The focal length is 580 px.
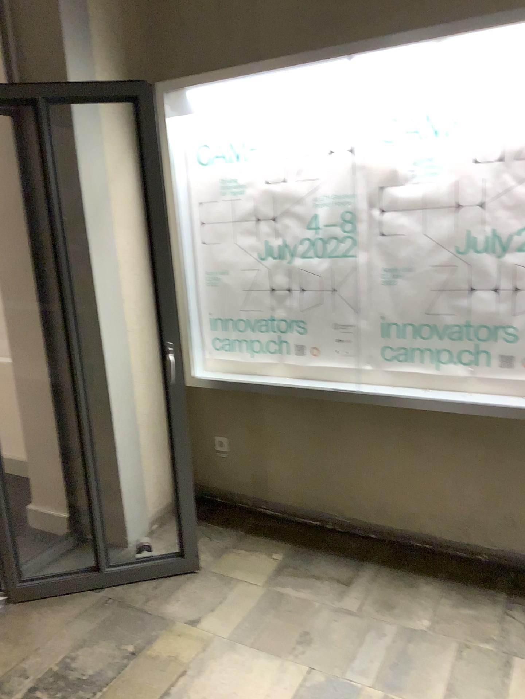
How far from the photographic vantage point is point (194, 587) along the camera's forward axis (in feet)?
8.36

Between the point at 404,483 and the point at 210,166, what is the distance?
5.89 feet

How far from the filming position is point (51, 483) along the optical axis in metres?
3.13

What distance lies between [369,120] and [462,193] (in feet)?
1.64

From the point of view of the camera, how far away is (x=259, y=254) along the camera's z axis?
2842 mm

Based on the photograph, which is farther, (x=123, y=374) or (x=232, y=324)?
(x=232, y=324)

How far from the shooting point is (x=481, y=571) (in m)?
2.54

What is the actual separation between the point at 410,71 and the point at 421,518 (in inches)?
77.2

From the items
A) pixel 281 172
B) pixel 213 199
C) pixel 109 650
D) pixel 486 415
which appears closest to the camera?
pixel 109 650

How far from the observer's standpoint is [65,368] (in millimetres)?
2455

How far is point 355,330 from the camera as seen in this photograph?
8.80ft

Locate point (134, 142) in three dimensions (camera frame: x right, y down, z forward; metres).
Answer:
(-0.51, -0.80, 2.32)

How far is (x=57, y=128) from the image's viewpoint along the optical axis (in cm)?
226

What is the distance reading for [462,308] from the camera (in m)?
2.43

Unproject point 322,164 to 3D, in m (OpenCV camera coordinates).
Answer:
(0.27, -0.79, 2.59)

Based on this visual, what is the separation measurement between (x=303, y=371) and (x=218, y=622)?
3.86ft

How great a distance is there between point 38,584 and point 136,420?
83cm

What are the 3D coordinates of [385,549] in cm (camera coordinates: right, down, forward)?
(59, 98, 275)

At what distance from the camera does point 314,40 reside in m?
2.53

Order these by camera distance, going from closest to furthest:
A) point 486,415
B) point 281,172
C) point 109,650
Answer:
point 109,650, point 486,415, point 281,172

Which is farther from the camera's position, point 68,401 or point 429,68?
point 68,401

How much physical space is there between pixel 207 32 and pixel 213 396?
183 cm
